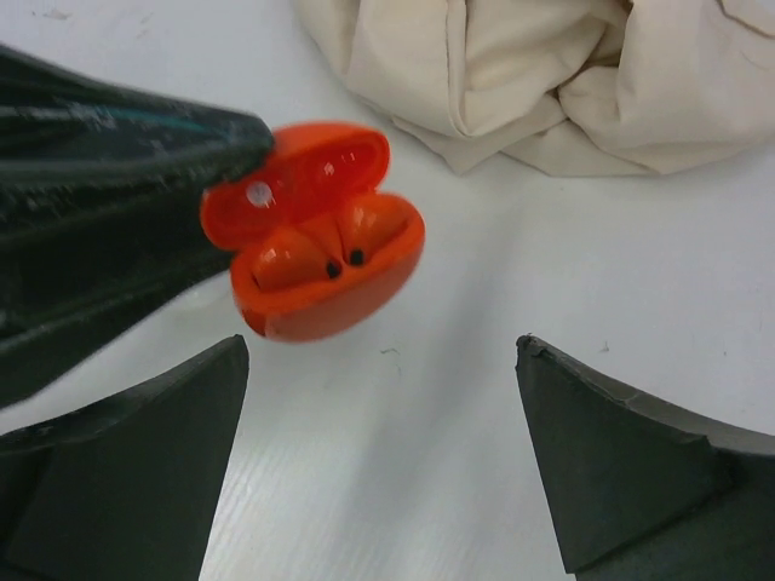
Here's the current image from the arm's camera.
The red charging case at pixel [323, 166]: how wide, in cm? A grasp on the red charging case at pixel [323, 166] requires a jaw opening of about 4.0 cm.
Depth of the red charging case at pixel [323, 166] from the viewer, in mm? The red charging case at pixel [323, 166] lies at roughly 104 mm from the camera.
